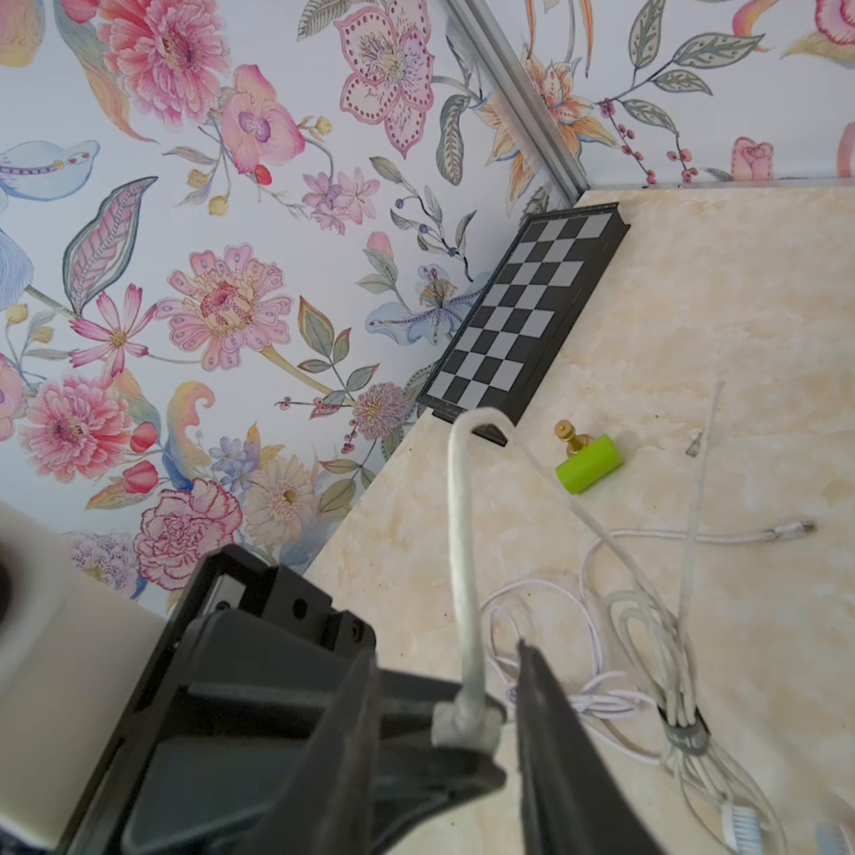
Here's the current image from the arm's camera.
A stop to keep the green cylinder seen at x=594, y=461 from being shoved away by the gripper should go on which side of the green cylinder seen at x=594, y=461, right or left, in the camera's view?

Right

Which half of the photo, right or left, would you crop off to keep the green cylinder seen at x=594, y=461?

Left

